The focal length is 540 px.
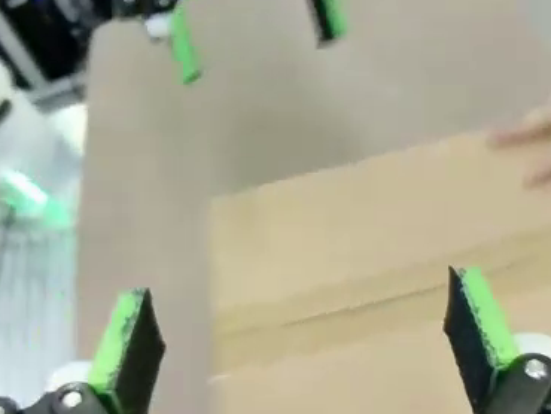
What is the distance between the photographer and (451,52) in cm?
61.9

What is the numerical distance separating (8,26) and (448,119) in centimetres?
171.5

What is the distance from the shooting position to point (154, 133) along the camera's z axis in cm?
64.2

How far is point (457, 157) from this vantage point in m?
0.427

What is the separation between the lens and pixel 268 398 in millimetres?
363

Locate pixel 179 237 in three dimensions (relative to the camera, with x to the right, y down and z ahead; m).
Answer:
(-0.101, 0.033, 0.564)

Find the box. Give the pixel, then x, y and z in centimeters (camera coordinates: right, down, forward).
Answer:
(428, 289), at (11.1, 6.1, 38.2)

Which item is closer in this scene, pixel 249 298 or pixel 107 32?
pixel 249 298

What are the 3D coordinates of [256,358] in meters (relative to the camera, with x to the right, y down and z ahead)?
(-0.013, 0.109, 0.380)

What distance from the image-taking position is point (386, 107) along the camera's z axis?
59.7 centimetres

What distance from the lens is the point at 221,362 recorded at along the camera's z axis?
38.2cm

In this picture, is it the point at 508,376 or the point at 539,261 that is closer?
the point at 508,376

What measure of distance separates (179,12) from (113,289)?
1.161 feet

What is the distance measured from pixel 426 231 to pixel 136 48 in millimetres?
510

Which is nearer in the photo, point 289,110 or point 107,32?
point 289,110

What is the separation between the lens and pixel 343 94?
617 mm

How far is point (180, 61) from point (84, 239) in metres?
0.364

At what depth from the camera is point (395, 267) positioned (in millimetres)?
396
